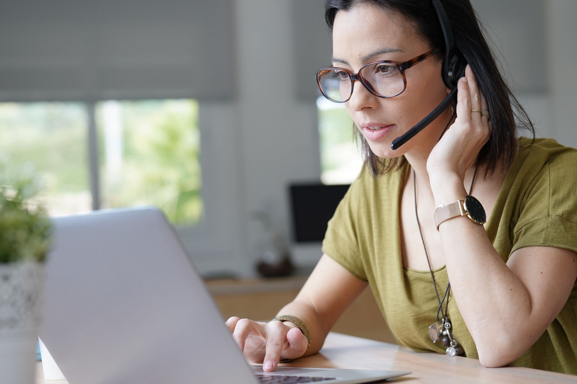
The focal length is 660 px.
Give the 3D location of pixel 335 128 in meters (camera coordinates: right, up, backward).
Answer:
(0.31, 0.41, -4.26)

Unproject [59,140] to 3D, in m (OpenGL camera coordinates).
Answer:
(-1.38, 0.31, -4.01)

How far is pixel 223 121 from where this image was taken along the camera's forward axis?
4.15m

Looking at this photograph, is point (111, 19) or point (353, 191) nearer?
point (353, 191)

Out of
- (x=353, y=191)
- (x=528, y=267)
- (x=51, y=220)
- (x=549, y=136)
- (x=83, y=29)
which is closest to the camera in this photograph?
(x=51, y=220)

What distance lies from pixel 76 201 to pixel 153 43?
3.49 feet

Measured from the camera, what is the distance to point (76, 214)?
2.19 feet

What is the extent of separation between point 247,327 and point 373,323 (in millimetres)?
2269

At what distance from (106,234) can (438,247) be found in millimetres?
735

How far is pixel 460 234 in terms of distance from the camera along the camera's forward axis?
0.96m

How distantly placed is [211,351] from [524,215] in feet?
2.04

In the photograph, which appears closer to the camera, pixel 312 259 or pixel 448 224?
pixel 448 224

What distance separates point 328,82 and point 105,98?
2.88 meters

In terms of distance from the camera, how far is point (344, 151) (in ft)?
14.1

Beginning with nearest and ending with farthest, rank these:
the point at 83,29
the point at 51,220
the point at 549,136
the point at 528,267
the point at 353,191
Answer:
the point at 51,220 < the point at 528,267 < the point at 353,191 < the point at 83,29 < the point at 549,136

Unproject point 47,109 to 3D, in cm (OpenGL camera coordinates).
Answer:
(-144, 50, -398)

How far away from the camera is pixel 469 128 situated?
110 centimetres

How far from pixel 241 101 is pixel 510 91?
301cm

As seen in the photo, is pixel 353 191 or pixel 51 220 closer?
pixel 51 220

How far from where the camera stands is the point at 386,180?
4.57ft

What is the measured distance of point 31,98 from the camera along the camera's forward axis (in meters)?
3.87

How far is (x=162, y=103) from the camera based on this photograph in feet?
13.5

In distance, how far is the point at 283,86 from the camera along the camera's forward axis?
4152 millimetres
